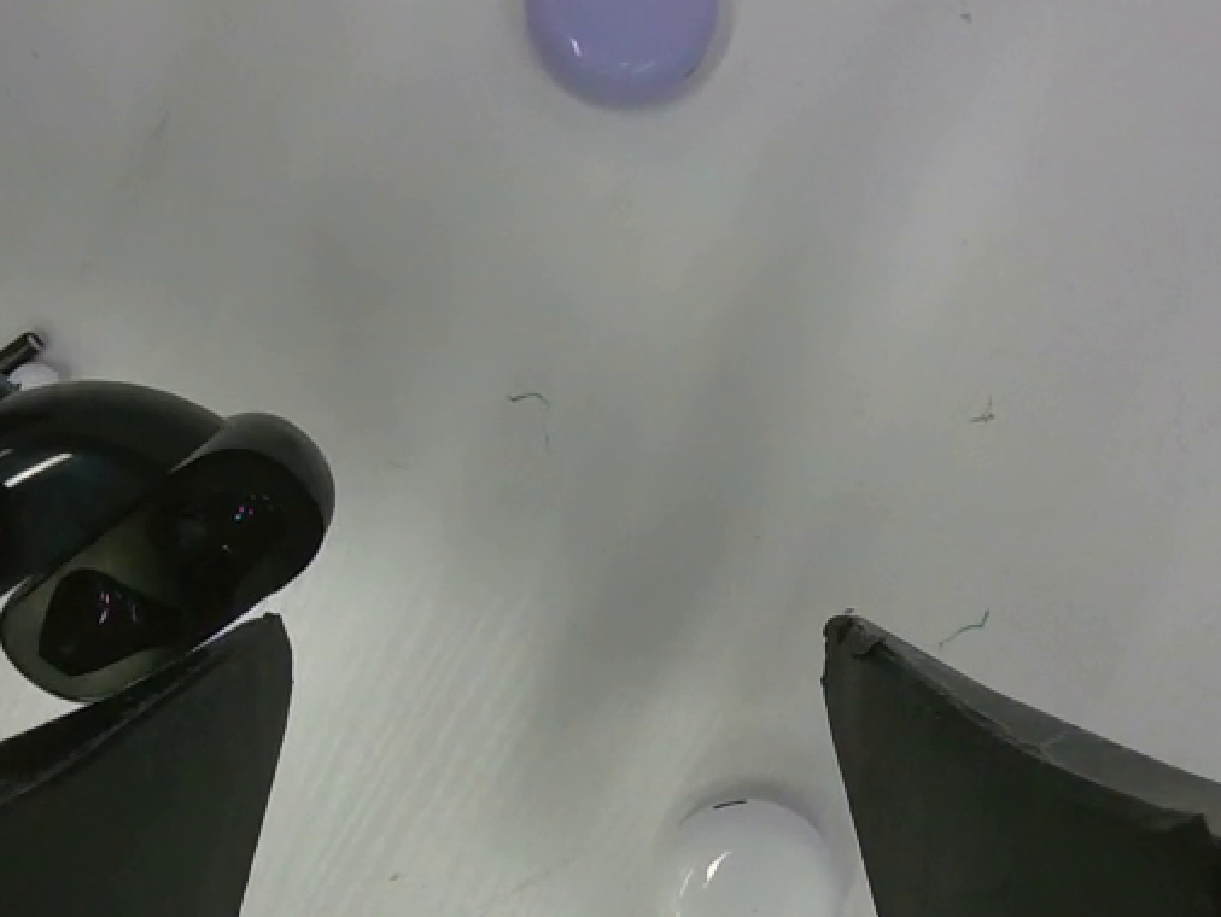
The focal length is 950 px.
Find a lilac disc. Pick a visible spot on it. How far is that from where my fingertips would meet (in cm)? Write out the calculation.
Where the fingertips would meet: pixel (555, 636), depth ~ 14.9 cm
Lilac disc: pixel (623, 18), depth ~ 23.2 cm
Ahead = object depth - fingertip depth = 23.2 - 14.9 = 8.3 cm
Right of the fingertips ~ 1.6 cm
Down from the fingertips ~ -14.3 cm
Distance = sqrt(ahead**2 + right**2 + down**2) = sqrt(8.3**2 + 1.6**2 + (-14.3)**2) = 16.6 cm
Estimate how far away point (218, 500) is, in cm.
11.2
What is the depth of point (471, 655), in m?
0.257
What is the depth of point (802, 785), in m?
0.260
